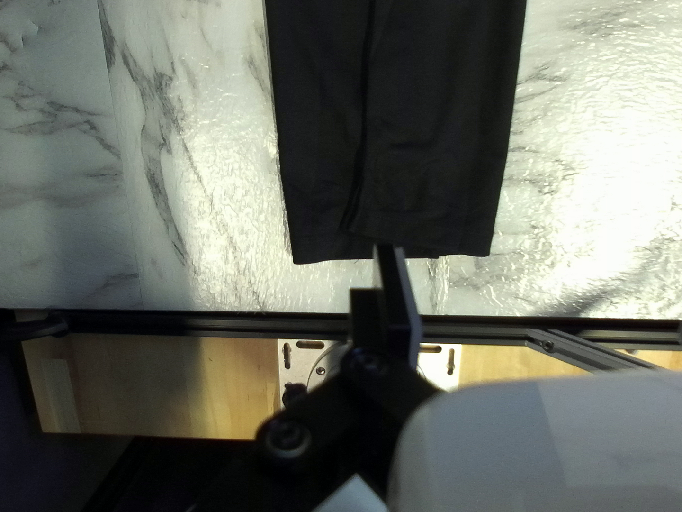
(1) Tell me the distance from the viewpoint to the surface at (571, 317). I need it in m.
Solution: ~0.503 meters
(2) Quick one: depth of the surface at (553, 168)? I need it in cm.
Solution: ~46.1 centimeters
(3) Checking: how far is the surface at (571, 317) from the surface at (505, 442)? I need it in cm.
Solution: ~47.4 centimeters
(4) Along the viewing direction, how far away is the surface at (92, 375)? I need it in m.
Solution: ~0.568 meters
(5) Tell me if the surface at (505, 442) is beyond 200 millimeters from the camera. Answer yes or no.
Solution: no
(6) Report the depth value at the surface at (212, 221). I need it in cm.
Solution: ~49.6 centimeters
